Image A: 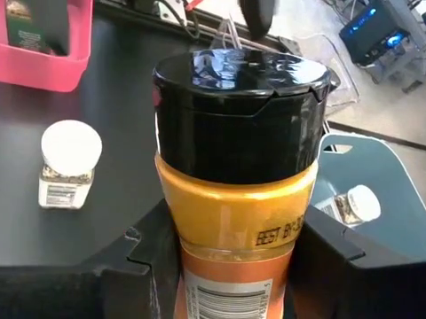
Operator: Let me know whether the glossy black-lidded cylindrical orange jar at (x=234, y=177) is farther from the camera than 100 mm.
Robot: no
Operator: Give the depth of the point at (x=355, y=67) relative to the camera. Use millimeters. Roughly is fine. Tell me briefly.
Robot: Maybe 3125 mm.
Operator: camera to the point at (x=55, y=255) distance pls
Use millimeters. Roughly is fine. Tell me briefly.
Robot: Roughly 280 mm.
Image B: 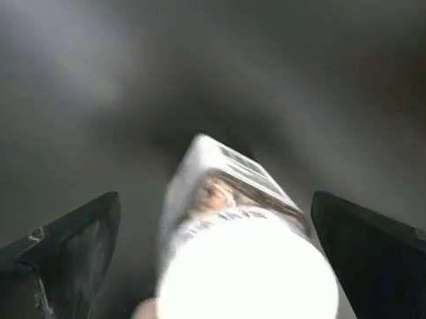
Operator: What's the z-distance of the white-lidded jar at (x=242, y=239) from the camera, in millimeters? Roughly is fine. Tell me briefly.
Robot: Roughly 69 mm.
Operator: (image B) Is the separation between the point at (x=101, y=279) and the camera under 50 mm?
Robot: no
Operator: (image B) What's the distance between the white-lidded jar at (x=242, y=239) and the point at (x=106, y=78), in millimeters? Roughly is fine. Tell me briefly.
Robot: Around 126 mm.
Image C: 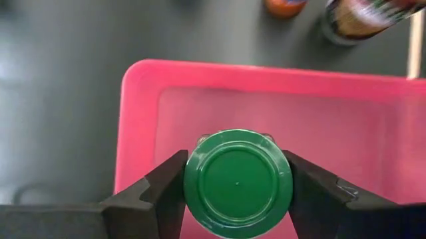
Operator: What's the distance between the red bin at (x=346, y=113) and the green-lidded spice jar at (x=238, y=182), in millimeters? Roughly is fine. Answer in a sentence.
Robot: I get 198 mm.
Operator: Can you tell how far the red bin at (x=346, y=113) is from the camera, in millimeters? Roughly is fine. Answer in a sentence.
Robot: I'd say 227 mm.
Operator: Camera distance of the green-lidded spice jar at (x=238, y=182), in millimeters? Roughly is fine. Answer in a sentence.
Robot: I'd say 82 mm.
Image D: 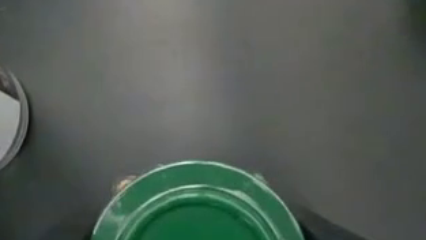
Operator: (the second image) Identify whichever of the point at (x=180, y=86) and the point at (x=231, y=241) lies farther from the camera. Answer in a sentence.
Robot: The farther one is the point at (x=180, y=86).
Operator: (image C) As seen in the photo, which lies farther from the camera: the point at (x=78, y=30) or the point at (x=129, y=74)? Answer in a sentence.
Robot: The point at (x=78, y=30), it's more distant.
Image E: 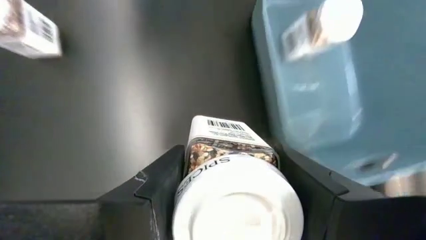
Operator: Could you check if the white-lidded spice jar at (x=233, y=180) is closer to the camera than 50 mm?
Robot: no
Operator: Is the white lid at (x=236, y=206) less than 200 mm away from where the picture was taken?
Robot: yes
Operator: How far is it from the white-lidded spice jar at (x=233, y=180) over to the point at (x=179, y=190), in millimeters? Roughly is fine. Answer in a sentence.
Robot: It's about 22 mm.
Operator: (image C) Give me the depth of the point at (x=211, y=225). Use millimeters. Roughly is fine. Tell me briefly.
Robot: Somewhere near 82 mm.
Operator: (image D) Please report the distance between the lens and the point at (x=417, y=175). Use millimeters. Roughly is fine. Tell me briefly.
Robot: Estimated at 205 mm.
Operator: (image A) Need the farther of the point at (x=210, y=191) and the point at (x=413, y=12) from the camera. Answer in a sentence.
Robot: I think the point at (x=413, y=12).
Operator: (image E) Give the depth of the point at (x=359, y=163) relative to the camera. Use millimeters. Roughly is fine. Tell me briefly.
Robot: Maybe 268 mm.
